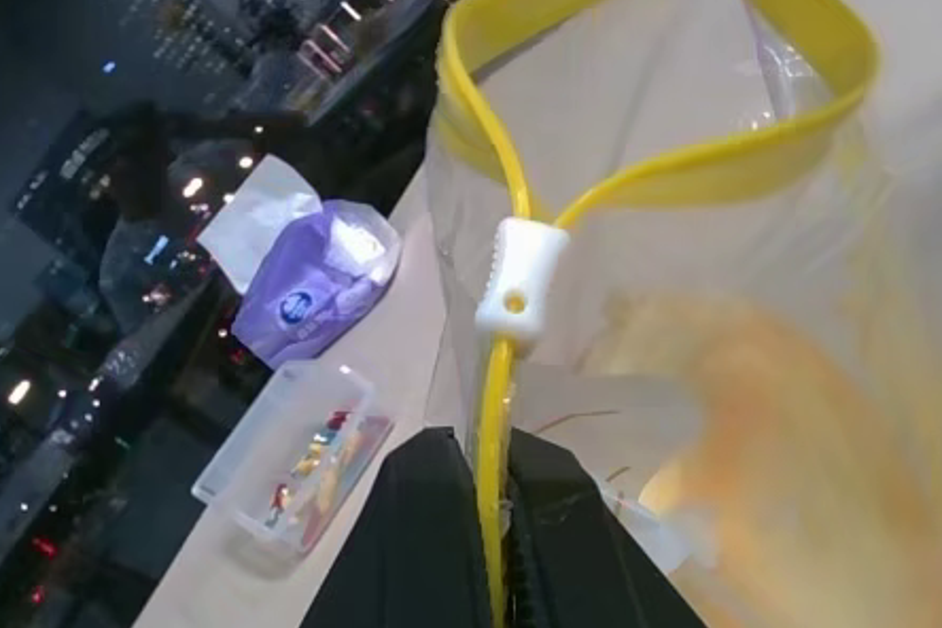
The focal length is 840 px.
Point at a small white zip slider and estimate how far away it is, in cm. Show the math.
Pixel: (527, 249)
Edge pixels: (504, 335), (536, 223)
Span in the image = √((536 − 504)² + (335 − 223)²) = 116 px
Actual span ≈ 1.2 cm
Depth = focal length × actual span / span in the image = 840 × 1.2 / 116 = 8.7 cm
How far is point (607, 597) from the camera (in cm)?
6.5
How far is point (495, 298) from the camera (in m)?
0.079
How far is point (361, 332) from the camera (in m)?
0.573
